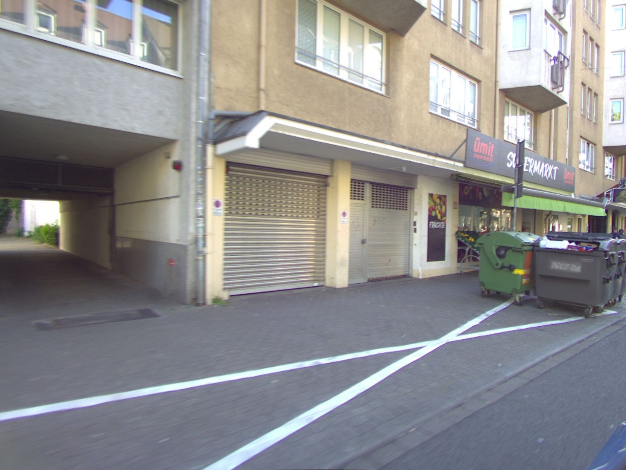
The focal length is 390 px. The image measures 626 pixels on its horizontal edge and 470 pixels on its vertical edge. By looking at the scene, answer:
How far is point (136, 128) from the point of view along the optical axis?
6.86 m

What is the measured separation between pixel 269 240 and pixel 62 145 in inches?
186

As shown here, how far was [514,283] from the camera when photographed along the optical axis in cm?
794

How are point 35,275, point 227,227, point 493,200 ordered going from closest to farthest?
point 227,227 < point 35,275 < point 493,200

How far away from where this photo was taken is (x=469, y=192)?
13230 millimetres

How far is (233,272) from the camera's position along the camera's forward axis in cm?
801

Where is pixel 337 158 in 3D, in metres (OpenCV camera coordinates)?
(0.59, -1.78, 9.31)

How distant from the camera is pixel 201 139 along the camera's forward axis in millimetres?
6913

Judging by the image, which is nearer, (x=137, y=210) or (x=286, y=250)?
(x=286, y=250)

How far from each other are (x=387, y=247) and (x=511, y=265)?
3646 mm

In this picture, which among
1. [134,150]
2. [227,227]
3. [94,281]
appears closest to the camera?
[227,227]

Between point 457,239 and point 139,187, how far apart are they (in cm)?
948

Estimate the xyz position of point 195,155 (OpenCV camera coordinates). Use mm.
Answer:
(-2105, -1371, 7022)

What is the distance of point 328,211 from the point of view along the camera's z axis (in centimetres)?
952

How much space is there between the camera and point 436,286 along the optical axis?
961 centimetres

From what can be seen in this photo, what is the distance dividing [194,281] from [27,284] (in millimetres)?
4431

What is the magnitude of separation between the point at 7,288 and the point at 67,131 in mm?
3507

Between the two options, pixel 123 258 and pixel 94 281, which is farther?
pixel 123 258

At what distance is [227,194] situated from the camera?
25.8ft

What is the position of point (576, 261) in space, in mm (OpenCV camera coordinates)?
(4982, 483, 7231)

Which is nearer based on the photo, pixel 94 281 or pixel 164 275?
pixel 164 275

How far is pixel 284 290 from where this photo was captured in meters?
8.62

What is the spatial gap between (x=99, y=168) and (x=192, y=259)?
6013mm
